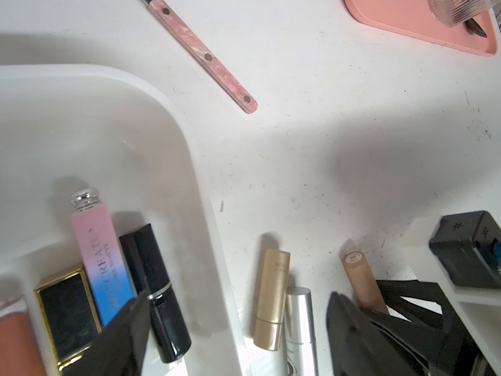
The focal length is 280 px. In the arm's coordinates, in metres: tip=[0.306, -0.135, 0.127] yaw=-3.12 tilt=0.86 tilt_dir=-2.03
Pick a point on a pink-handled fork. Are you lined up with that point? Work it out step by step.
Pink-handled fork: pixel (171, 19)
Where the gripper would land, going straight down: (167, 272)
Offset right in the image ≈ -0.006 m
Offset up in the image ≈ 0.174 m
Image right, in the arm's axes = (cos(yaw), sin(yaw)) = (cos(-3.12), sin(-3.12)) = (-1.000, -0.022)
Image up, in the arm's axes = (-sin(yaw), cos(yaw)) = (0.022, -1.000)
Move = offset right × image right + offset up × image up = -0.006 × (-1.000, -0.022) + 0.174 × (0.022, -1.000) = (0.010, -0.174) m
New position = tip + move = (0.306, -0.135) + (0.010, -0.174) = (0.316, -0.309) m
Distance to move = √(0.010² + (-0.174)²) = 0.174 m
Lined up (within 0.02 m)? 0.174 ≥ 0.02, so no
